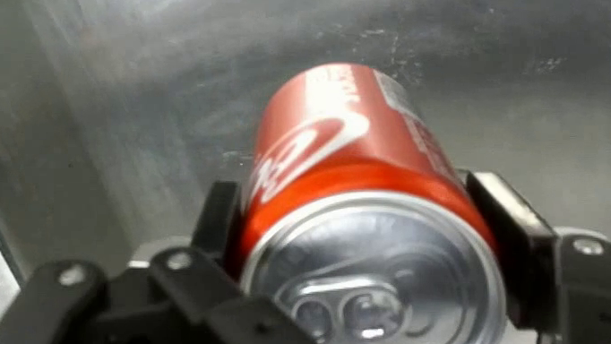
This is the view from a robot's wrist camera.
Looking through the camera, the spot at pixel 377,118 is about 163 millimetres away.
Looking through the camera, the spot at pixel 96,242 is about 352 millimetres away.
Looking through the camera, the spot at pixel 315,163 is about 143 millimetres away.
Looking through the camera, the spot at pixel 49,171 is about 319 millimetres away.
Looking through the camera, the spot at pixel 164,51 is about 359 millimetres away.
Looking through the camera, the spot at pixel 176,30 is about 354 millimetres away.
